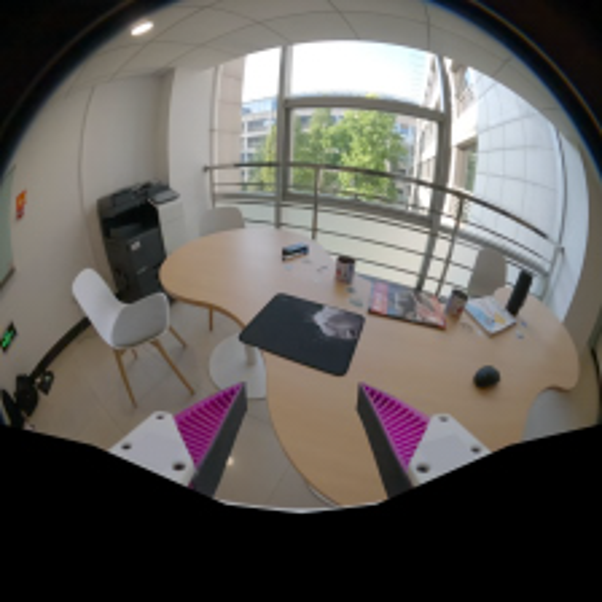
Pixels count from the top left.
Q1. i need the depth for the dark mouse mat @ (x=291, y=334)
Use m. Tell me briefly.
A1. The dark mouse mat @ (x=291, y=334) is at a depth of 0.630 m.

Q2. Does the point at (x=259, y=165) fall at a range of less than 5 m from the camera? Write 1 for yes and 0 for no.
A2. 1

